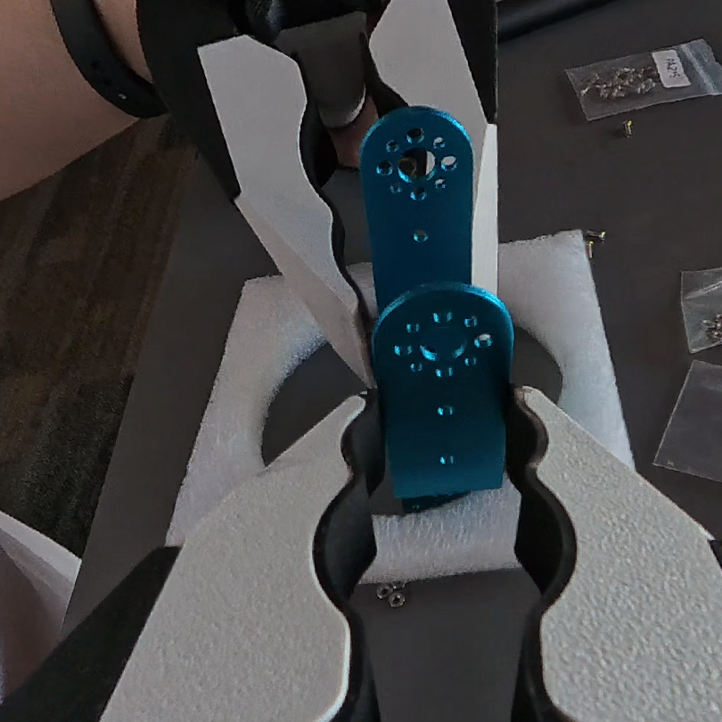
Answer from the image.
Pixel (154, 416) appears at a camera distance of 24.6 centimetres.
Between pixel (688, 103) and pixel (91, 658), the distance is 29.6 centimetres.
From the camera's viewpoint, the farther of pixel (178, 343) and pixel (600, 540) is pixel (178, 343).
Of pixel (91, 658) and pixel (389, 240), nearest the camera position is pixel (91, 658).
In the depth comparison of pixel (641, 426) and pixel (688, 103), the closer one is pixel (641, 426).
